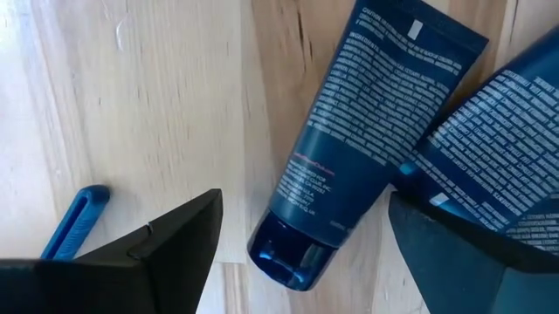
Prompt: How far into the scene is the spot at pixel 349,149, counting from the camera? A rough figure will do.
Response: The camera is 9 cm from the spot at pixel 349,149.

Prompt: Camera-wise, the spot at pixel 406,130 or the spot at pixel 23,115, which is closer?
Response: The closer one is the spot at pixel 406,130.

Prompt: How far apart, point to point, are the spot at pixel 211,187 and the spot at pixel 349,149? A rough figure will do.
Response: Somewhere around 6 cm.

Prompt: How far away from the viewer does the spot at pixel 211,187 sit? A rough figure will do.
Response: I'd estimate 12 cm.

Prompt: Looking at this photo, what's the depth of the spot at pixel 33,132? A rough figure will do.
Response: It's 12 cm away.

